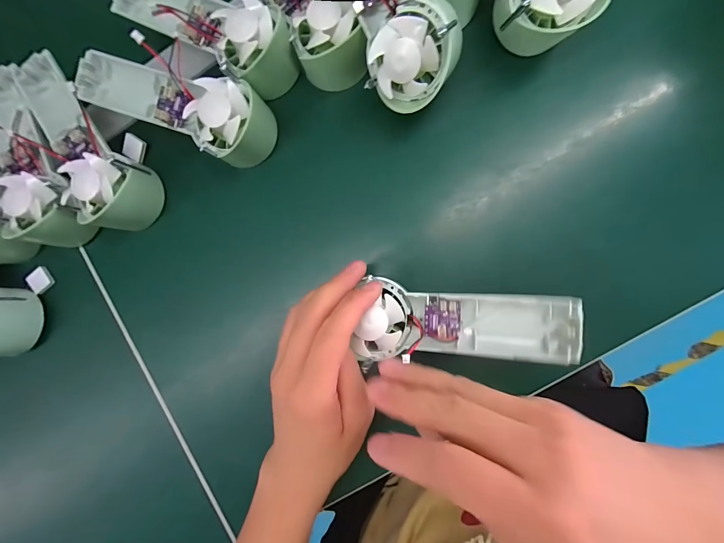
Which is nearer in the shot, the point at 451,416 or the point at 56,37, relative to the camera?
the point at 451,416

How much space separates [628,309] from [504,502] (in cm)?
54.0

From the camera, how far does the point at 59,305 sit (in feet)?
1.004

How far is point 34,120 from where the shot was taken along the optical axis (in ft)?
0.862

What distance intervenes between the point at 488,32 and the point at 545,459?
12.23 inches

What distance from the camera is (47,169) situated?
0.259 meters

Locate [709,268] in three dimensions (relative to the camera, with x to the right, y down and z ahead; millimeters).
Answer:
(469, -4, 417)

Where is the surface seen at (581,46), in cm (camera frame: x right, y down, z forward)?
(20.2, -20.7, 28.4)

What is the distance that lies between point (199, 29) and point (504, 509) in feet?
1.231

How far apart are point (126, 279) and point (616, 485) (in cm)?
37.3

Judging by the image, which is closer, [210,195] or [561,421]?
[561,421]

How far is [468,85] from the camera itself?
0.296 m

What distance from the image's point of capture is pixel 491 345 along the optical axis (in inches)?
9.01

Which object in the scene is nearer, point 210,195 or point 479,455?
point 479,455

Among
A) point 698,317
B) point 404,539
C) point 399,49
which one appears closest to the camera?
point 399,49

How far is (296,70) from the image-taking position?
262 mm

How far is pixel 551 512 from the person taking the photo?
116mm

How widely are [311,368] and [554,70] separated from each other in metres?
0.337

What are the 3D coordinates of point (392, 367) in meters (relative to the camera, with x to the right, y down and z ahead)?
(0.019, 0.060, 0.193)

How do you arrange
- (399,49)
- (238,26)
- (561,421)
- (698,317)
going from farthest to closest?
(698,317) > (238,26) > (399,49) > (561,421)

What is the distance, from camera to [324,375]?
18.2 centimetres

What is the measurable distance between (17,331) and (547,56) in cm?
52.1

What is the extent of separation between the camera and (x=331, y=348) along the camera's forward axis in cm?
18.6
